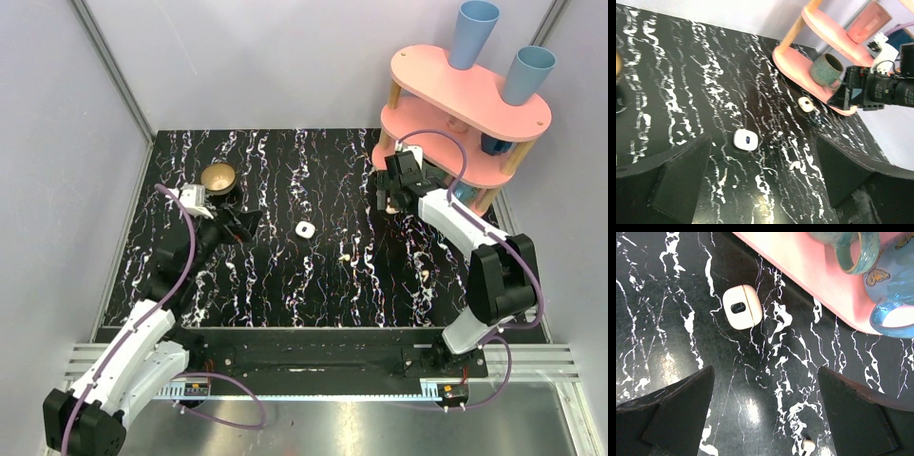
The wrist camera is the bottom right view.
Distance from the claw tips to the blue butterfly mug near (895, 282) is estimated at 0.164m.
